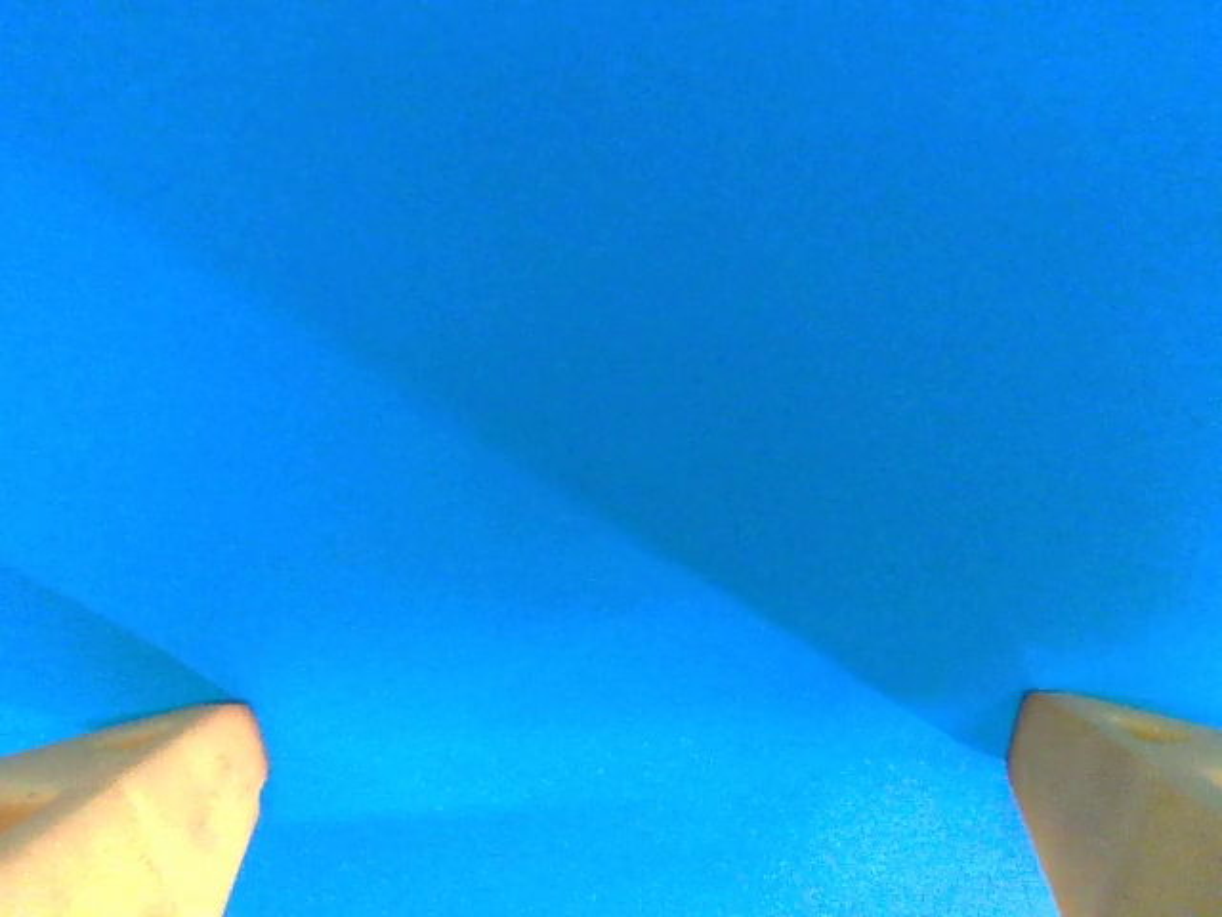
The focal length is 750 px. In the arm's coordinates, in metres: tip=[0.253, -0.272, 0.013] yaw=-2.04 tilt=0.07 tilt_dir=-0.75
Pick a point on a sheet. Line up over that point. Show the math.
Sheet: at (611, 384)
Where the gripper would land: (630, 741)
Error right in the image ≈ -0.002 m
Error up in the image ≈ 0.047 m
Image right, in the arm's axes = (cos(yaw), sin(yaw)) = (cos(-2.04), sin(-2.04)) = (-0.452, -0.892)
Image up, in the arm's axes = (-sin(yaw), cos(yaw)) = (0.892, -0.452)
Move = error right × image right + error up × image up = -0.002 × (-0.452, -0.892) + 0.047 × (0.892, -0.452) = (0.043, -0.019) m
Goal = tip + move = (0.253, -0.272) + (0.043, -0.019) = (0.296, -0.291) m
Length of the move = √(0.043² + (-0.019)²) = 0.047 m
Lined up before the move (within 0.02 m)? 0.047 ≥ 0.02, so no
